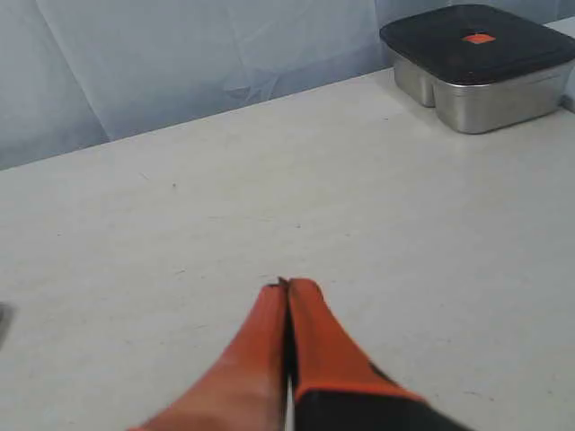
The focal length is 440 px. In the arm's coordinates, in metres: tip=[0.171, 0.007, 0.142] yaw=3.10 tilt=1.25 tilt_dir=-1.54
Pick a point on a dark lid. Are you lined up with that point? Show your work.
Dark lid: pixel (476, 63)
Spot straight below the gripper: below the image
Gap right in the image: about 0.177 m
Gap up in the image: about 0.368 m
Image right, in the arm's axes = (cos(yaw), sin(yaw)) = (cos(3.10), sin(3.10)) = (-0.999, 0.042)
Image up, in the arm's axes = (-sin(yaw), cos(yaw)) = (-0.042, -0.999)
Move = gap right * image right + gap up * image up = 0.177 * (-0.999, 0.042) + 0.368 * (-0.042, -0.999) = (-0.192, -0.360) m
New position = tip + move = (0.171, 0.007) + (-0.192, -0.360) = (-0.021, -0.353) m
Distance to move = sqrt((-0.192)^2 + (-0.360)^2) = 0.408 m
Lined up (within 0.02 m)? 0.408 >= 0.02, so no
